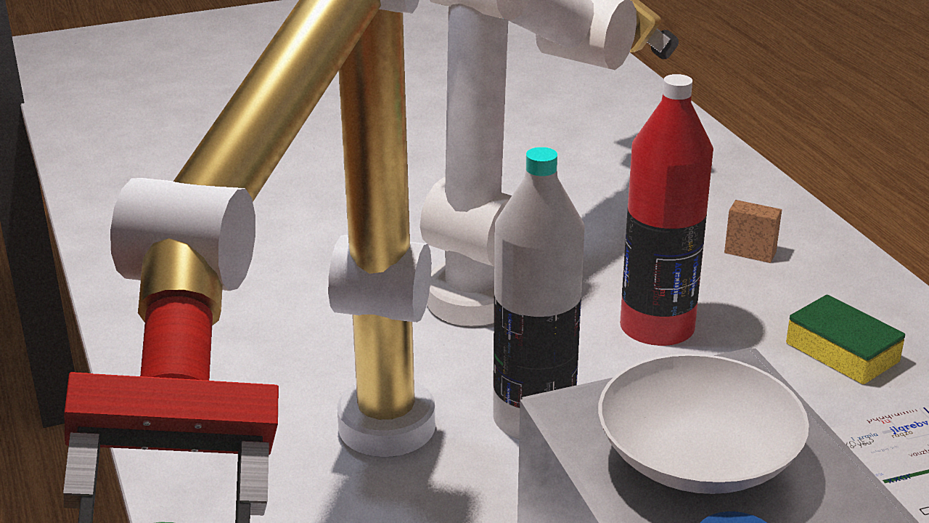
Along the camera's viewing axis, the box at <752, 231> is 1.70 m out.
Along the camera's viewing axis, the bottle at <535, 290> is 1.32 m out.
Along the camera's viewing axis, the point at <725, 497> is 1.10 m out.
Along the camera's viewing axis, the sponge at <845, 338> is 1.50 m out.
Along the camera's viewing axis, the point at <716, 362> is 1.19 m out.
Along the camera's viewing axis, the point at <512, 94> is 2.16 m out.
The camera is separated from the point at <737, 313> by 1.62 m.
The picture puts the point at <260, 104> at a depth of 1.05 m.
